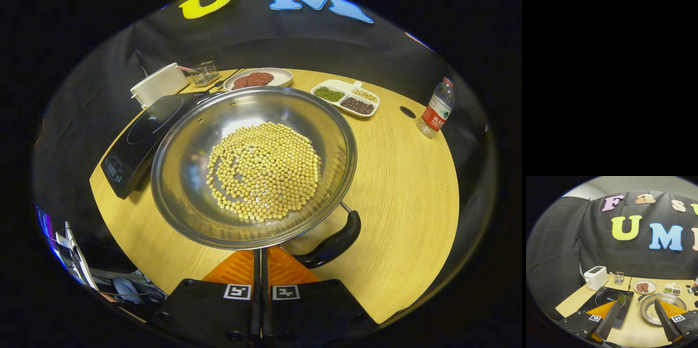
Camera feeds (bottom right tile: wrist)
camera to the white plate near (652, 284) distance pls Approx. 60.1 cm.
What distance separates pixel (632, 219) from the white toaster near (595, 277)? Approx. 73.6 cm.
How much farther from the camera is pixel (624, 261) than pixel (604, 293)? Approx. 32.9 cm.
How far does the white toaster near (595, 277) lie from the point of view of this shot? Approx. 61.5 cm.
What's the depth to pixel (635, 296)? Approx. 50.4 cm.
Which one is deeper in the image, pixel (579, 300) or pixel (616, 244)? Pixel (616, 244).
